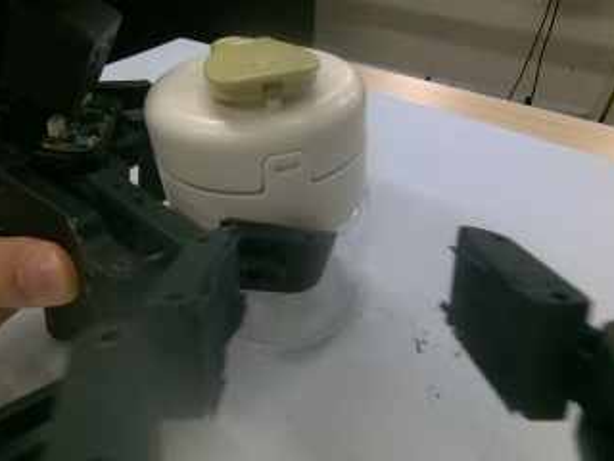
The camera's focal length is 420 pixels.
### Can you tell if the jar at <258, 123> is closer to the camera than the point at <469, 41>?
Yes

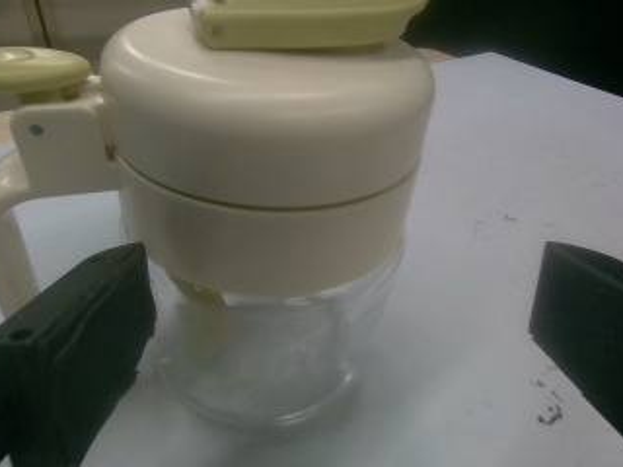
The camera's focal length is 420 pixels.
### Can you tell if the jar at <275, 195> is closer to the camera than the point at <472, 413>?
Yes

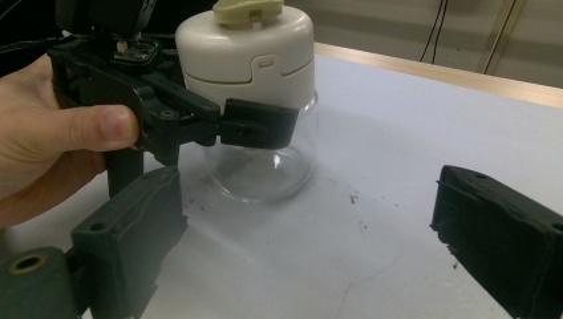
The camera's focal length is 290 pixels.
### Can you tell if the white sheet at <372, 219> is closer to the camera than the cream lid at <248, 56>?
No

